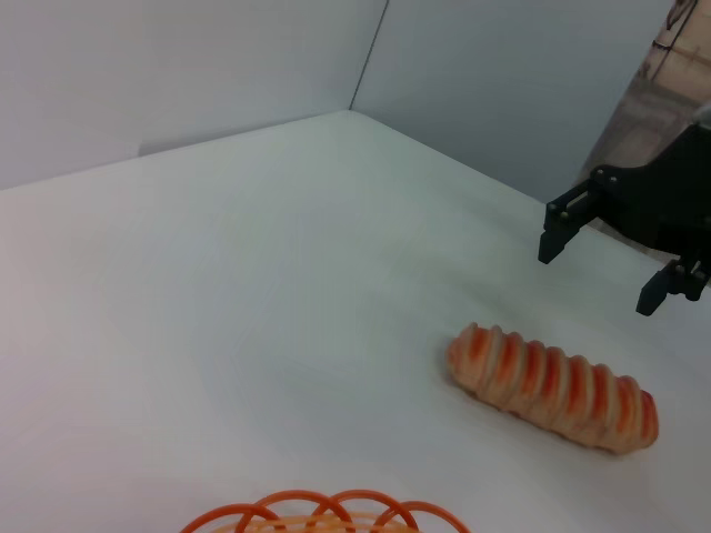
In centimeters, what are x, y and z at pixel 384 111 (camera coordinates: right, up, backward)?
(4.8, 20.4, -87.3)

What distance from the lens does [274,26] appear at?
25.08 inches

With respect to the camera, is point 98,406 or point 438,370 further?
point 438,370

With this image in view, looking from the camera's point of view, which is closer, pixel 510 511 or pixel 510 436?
pixel 510 511

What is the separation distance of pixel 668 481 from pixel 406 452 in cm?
18.1

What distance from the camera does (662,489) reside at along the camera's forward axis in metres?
0.424

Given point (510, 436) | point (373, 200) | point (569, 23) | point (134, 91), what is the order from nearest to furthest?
1. point (510, 436)
2. point (134, 91)
3. point (373, 200)
4. point (569, 23)

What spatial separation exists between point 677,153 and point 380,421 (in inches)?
9.00

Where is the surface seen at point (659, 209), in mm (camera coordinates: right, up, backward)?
(173, 34, -379)

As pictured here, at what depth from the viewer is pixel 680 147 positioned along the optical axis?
0.391 metres

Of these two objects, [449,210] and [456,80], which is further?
[456,80]

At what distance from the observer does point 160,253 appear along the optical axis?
0.466m

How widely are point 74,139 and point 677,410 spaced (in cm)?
48.8

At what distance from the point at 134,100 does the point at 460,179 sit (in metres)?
0.395

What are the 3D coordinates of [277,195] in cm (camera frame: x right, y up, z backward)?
(-6.3, 6.5, -59.8)

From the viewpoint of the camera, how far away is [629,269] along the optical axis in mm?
719

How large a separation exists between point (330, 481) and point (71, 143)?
31.9 centimetres

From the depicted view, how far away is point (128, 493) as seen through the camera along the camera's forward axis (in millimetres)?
301

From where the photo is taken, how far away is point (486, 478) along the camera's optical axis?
382mm

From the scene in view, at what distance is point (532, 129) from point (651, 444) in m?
0.481

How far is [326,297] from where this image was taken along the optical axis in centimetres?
48.5

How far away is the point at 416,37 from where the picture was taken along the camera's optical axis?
0.819 metres

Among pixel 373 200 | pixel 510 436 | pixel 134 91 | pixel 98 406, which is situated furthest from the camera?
pixel 373 200
